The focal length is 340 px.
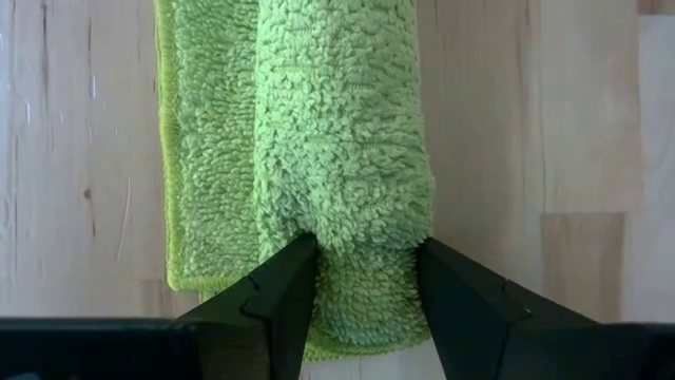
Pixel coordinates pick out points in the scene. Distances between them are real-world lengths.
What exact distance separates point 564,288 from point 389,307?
67 millimetres

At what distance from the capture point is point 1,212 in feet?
0.37

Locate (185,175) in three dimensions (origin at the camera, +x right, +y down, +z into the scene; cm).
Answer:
(-4.9, -0.6, 10.7)

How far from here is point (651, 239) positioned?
11.7 cm

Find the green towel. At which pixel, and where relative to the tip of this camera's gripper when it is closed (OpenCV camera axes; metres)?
(343,138), offset (-0.009, -0.033, -0.021)

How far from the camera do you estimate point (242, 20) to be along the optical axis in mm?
109

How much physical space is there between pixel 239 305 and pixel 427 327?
0.189ft

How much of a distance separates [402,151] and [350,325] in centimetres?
4.9

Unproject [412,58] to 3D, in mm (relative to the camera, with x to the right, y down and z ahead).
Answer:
(20, -37, 92)

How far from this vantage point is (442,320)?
85mm

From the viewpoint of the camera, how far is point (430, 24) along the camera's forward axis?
0.371 feet

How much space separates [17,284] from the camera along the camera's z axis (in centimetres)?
11.3

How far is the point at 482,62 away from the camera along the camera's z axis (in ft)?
0.37

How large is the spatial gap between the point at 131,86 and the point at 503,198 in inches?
5.14

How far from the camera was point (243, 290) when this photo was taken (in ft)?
0.22
